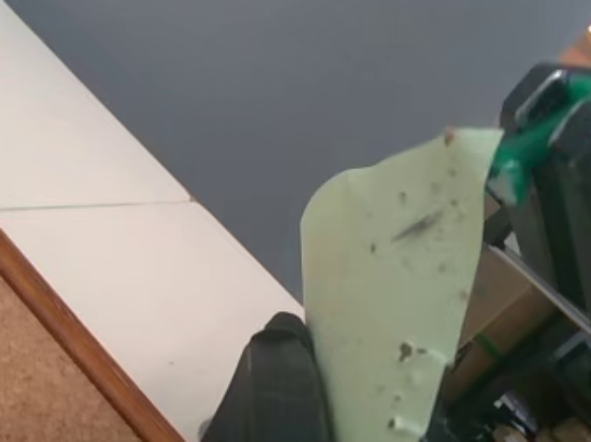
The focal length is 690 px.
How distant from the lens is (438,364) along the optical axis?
2.47 inches

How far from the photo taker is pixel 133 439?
23.4 cm

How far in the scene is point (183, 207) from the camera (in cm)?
52.4

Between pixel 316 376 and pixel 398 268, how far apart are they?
14 mm

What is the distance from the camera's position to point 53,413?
0.700 ft

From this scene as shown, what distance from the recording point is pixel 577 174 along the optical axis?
0.209 ft

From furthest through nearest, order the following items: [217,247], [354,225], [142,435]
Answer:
[217,247] > [142,435] > [354,225]

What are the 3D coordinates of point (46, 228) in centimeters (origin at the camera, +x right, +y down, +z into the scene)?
(-12.6, 0.4, 34.0)

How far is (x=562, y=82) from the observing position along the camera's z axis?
0.221ft

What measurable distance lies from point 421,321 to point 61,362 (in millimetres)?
202

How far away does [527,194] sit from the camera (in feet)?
0.22

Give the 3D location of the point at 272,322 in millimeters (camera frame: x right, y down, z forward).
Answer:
(-3, 13, 88)

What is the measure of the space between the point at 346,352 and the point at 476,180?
0.02 metres

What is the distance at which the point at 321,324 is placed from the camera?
3.06 inches

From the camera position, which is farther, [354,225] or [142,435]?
[142,435]
